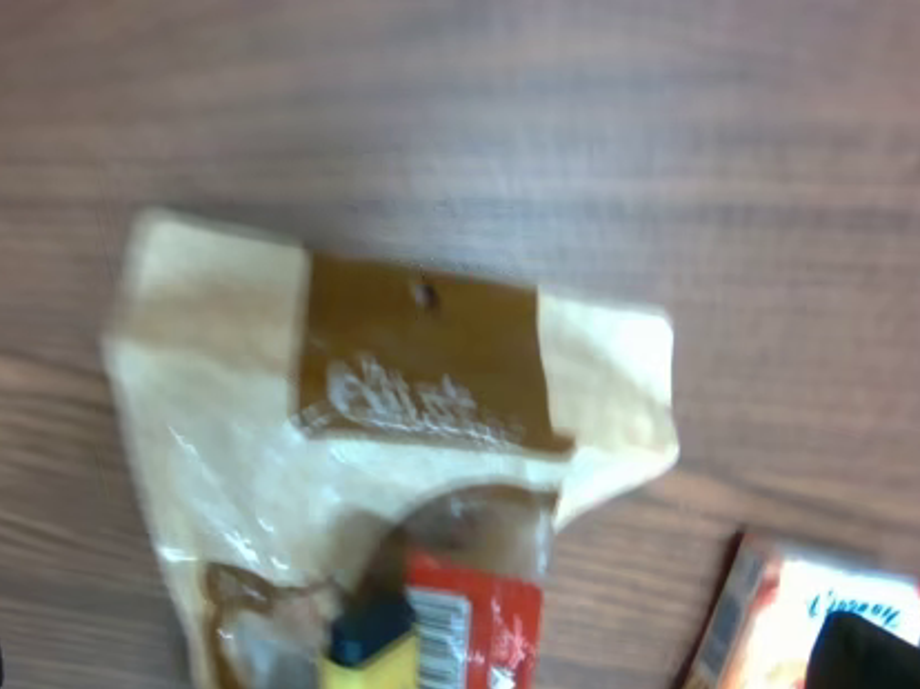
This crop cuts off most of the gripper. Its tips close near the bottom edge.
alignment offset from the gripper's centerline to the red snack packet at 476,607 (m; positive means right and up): (0.023, -0.051)
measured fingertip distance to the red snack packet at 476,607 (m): 0.087
